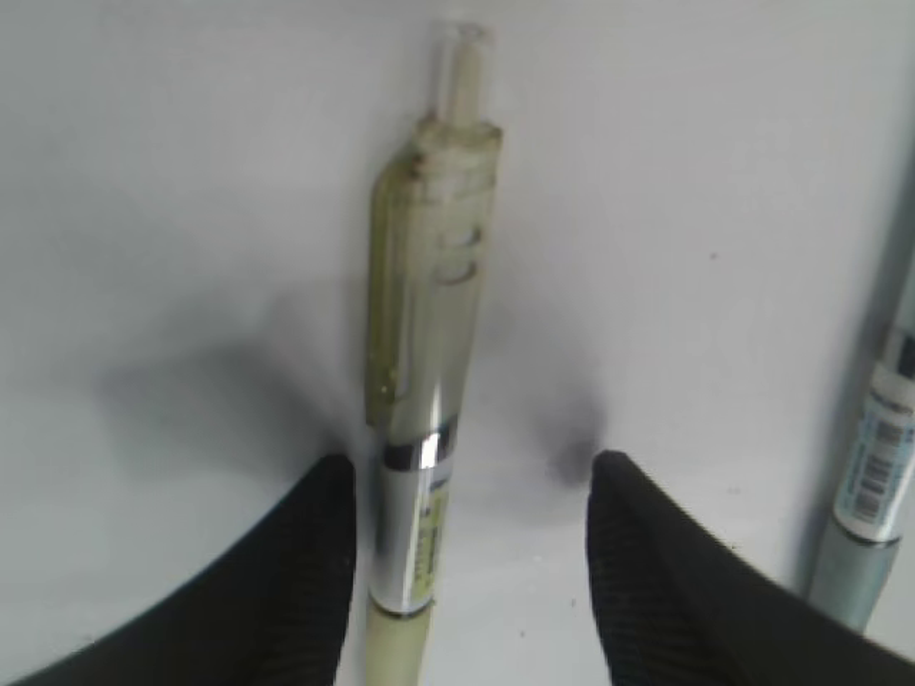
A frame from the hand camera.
<question>Relative to the gripper's current aim, how far over and up or down is the pen at (433, 192)?
1: 0.5 cm left, 5.6 cm down 2: 0.5 cm left, 5.6 cm up</question>
<answer>2: 0.5 cm left, 5.6 cm up</answer>
<question>please estimate depth for the pen at (433, 192)
1: 8.8 cm 2: 14.8 cm 3: 24.8 cm 4: 41.6 cm</question>
<answer>1: 8.8 cm</answer>
